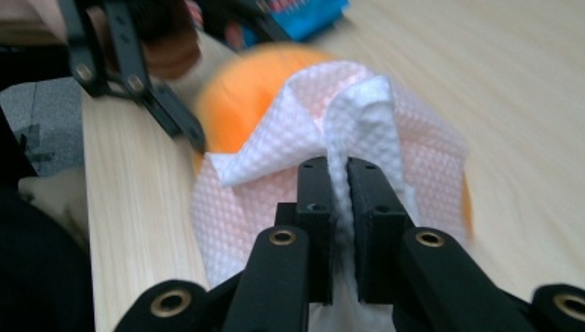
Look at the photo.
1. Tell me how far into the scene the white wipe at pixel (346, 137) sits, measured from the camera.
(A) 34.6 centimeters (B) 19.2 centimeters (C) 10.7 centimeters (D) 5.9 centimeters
(C) 10.7 centimeters
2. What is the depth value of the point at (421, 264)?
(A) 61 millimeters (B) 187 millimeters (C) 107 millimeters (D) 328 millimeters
(A) 61 millimeters
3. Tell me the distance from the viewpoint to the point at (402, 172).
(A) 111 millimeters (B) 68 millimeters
(A) 111 millimeters
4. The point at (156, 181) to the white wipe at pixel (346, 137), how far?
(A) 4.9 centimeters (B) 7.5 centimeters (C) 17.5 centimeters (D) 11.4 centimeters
(C) 17.5 centimeters
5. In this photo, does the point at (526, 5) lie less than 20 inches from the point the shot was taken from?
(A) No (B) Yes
(B) Yes
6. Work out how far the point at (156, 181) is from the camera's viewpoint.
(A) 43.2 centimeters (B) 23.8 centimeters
(B) 23.8 centimeters
